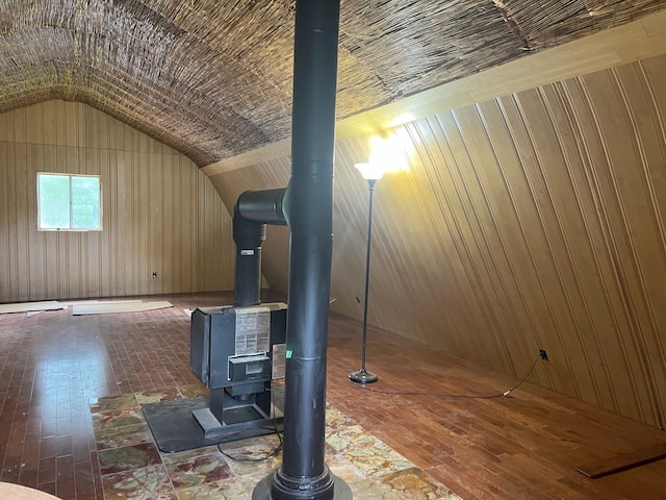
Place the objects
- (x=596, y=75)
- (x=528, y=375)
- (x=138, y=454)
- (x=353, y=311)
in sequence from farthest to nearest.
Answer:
1. (x=353, y=311)
2. (x=528, y=375)
3. (x=138, y=454)
4. (x=596, y=75)

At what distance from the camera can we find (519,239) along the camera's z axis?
340 centimetres

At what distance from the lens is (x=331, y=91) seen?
2.08 meters

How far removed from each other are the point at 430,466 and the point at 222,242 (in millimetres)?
7223

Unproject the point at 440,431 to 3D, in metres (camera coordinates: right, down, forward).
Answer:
(0.69, 1.16, 3.18)

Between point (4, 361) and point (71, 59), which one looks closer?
point (4, 361)

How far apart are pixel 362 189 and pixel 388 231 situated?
477 mm

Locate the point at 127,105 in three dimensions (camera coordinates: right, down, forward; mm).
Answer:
(-3027, -2123, 7309)

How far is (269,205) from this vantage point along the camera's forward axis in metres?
2.95

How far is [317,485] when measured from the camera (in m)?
2.21

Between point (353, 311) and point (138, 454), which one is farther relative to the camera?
point (353, 311)

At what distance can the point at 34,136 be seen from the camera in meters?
7.84

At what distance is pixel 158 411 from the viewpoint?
339cm

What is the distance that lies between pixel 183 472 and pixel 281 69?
3.02m

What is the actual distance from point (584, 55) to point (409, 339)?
3.85m

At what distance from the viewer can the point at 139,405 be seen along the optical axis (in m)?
3.55

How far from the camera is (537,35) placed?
94.1 inches

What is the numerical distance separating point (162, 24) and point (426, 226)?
2.81m

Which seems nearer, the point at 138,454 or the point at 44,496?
the point at 44,496

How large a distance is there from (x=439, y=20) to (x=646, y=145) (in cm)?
121

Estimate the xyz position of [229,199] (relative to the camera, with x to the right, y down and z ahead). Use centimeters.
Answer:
(-184, -89, 880)

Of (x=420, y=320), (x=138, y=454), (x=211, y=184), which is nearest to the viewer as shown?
(x=138, y=454)

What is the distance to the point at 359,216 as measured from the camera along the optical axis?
5.05 m
